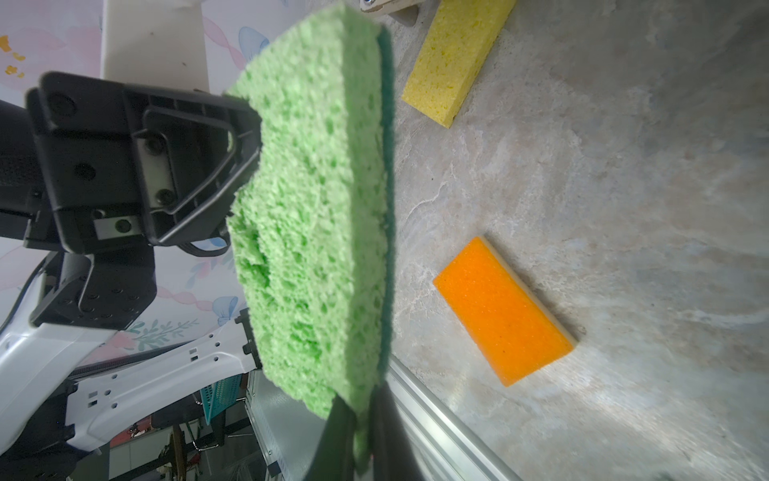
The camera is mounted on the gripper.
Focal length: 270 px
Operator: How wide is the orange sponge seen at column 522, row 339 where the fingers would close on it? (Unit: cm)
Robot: 7.0 cm
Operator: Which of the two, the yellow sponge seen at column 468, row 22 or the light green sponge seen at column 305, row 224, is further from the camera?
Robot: the yellow sponge
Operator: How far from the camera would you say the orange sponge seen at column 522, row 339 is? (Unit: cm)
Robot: 23.6 cm
